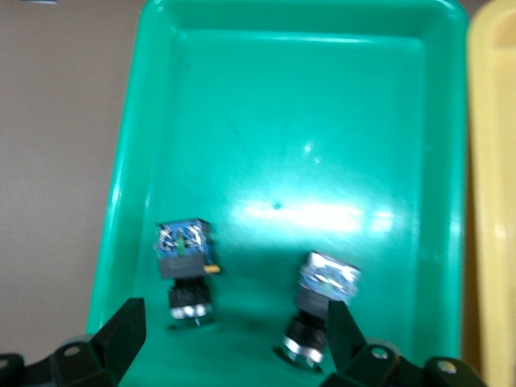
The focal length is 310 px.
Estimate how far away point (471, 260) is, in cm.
20.6
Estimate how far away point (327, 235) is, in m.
0.238
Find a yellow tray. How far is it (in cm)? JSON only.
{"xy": [492, 39], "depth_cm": 21.6}
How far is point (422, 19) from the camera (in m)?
0.238
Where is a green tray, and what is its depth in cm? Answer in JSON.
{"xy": [300, 124], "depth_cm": 25.1}
